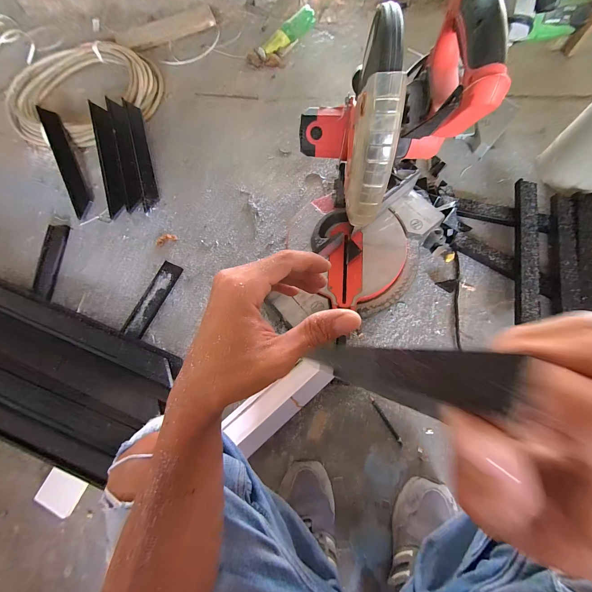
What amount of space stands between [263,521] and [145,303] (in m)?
0.522

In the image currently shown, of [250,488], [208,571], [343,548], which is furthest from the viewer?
[343,548]

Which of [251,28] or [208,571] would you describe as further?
[251,28]

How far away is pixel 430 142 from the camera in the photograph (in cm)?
37.8

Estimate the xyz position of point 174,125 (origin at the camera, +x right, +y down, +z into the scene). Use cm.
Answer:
(-35.6, -50.3, 78.3)

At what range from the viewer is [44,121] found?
0.727 meters

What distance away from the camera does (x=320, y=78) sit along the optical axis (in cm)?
83.2

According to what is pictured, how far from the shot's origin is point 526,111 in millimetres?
780

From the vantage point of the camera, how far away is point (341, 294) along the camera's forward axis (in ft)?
1.880

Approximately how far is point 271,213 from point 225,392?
0.602m

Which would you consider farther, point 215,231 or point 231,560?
point 215,231

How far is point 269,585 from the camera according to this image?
0.274 meters

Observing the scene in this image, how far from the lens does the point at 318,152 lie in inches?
21.84

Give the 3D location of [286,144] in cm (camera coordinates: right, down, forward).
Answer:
(-2.8, -44.4, 77.5)

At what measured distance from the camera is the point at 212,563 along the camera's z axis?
8.98 inches

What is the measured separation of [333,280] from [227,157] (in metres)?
0.494

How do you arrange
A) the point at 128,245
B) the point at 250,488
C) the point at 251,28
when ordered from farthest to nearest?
the point at 251,28
the point at 128,245
the point at 250,488

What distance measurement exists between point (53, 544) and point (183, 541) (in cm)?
56.7

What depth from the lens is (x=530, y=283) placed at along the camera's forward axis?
587 mm

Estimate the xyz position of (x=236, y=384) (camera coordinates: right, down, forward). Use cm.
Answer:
(-4.1, 6.1, 18.9)

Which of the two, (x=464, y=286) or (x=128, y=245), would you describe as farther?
(x=128, y=245)

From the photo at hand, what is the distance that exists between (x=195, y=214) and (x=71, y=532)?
0.717 metres

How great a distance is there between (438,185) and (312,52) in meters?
0.614
